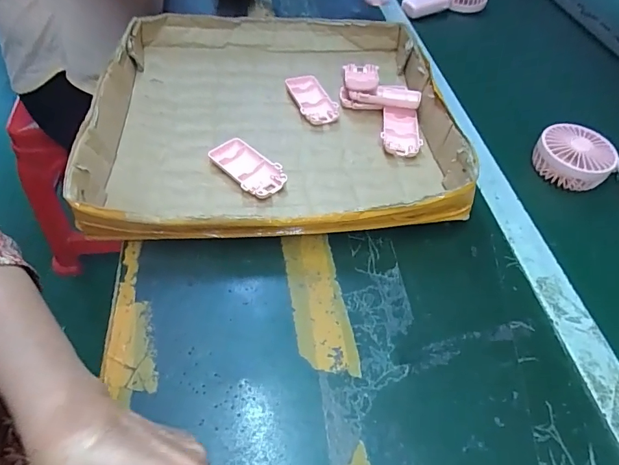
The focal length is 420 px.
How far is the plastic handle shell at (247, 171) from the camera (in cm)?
47.7
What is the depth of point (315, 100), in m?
0.561
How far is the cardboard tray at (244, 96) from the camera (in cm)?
51.8
